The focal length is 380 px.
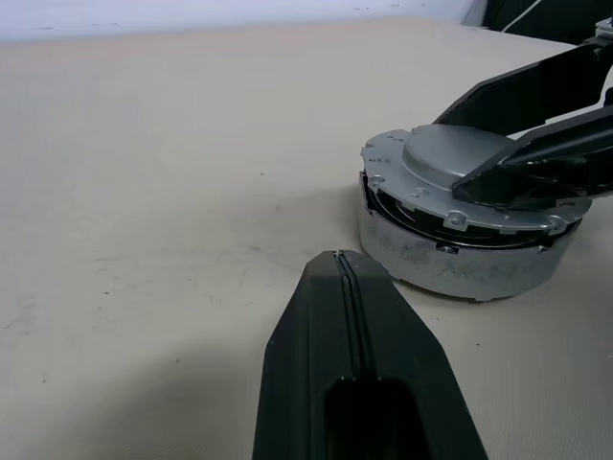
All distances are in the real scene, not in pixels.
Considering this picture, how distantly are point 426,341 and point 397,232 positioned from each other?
82 mm

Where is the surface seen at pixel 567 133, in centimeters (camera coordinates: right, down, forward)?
(8.0, -2.9, 11.3)

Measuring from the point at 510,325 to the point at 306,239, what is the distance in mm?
95

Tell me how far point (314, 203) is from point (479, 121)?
0.301ft

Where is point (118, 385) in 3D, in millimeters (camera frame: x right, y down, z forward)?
(-59, 51, 120)

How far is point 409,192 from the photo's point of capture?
142mm

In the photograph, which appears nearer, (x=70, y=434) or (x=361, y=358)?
(x=361, y=358)

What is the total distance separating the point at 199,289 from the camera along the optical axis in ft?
0.51

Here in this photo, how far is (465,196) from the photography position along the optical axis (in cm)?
13.6

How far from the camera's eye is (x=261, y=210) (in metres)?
0.20

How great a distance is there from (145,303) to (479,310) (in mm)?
135

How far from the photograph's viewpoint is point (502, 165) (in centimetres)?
12.3

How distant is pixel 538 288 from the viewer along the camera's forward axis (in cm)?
16.5

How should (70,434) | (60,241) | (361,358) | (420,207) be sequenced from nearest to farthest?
(361,358), (70,434), (420,207), (60,241)

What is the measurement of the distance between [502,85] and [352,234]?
0.10m

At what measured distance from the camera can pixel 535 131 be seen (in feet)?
0.40

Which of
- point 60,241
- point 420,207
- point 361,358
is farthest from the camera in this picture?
point 60,241

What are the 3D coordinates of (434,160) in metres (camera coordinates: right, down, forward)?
(0.052, -0.027, 0.148)

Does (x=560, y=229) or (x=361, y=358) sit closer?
(x=361, y=358)

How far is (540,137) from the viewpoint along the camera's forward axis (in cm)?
11.8

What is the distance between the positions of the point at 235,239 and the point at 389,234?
7.6cm

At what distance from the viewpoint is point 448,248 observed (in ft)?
0.46

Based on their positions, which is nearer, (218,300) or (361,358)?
(361,358)
